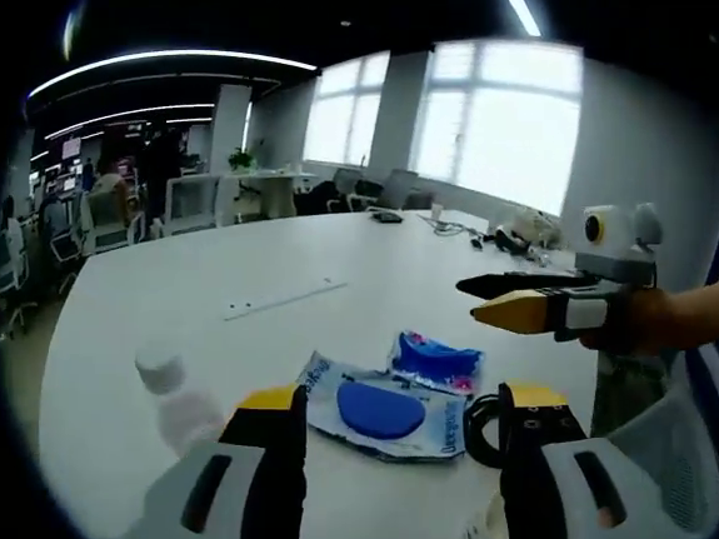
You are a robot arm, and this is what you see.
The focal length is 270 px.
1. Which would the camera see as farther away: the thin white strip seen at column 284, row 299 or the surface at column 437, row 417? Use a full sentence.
Of the thin white strip seen at column 284, row 299 and the surface at column 437, row 417, the more distant from the viewpoint is the thin white strip seen at column 284, row 299.
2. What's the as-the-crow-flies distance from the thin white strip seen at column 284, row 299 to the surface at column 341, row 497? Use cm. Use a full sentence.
The distance separating the thin white strip seen at column 284, row 299 and the surface at column 341, row 497 is roughly 39 cm.
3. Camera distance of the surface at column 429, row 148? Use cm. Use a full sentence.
From the viewpoint of this photo, the surface at column 429, row 148 is 259 cm away.
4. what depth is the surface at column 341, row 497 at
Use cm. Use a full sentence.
The z-distance from the camera to the surface at column 341, row 497 is 19 cm.
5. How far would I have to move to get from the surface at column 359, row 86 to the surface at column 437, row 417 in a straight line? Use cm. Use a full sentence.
The distance of the surface at column 359, row 86 from the surface at column 437, row 417 is about 406 cm.
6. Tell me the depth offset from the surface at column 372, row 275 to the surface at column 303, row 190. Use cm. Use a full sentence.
The additional distance from the camera to the surface at column 303, row 190, beyond the surface at column 372, row 275, is 204 cm.
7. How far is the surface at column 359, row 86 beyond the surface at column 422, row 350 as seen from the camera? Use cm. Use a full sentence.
The distance from the camera to the surface at column 359, row 86 exceeds that to the surface at column 422, row 350 by 281 cm.
